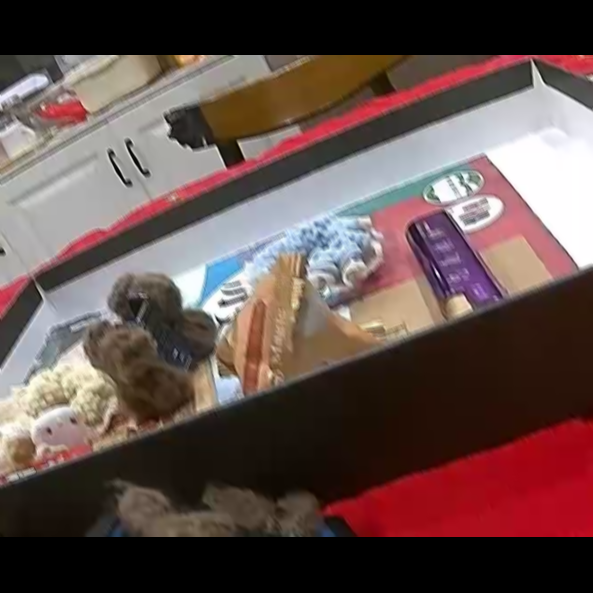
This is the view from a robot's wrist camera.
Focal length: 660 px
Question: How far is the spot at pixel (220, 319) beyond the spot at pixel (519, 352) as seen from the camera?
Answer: 5.8 inches

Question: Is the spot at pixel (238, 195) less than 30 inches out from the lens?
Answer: yes

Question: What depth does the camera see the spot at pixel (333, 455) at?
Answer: 6.9 inches

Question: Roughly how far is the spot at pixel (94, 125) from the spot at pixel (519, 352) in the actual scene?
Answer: 69.2 inches

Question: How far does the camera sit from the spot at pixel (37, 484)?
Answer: 7.2 inches

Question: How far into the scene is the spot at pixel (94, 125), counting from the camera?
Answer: 68.4 inches

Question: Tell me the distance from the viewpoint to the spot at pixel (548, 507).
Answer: 5.9 inches

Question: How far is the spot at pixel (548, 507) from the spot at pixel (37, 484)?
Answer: 5.6 inches

